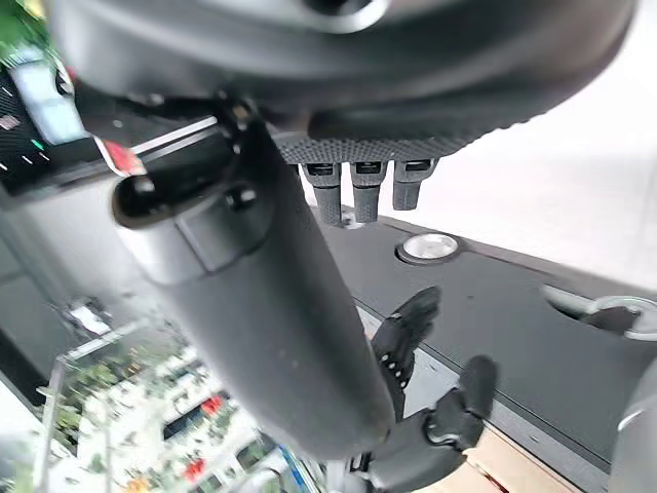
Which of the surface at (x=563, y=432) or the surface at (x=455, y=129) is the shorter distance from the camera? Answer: The surface at (x=455, y=129).
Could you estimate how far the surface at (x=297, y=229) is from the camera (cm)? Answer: 7 cm.
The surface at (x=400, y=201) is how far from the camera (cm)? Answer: 16 cm.
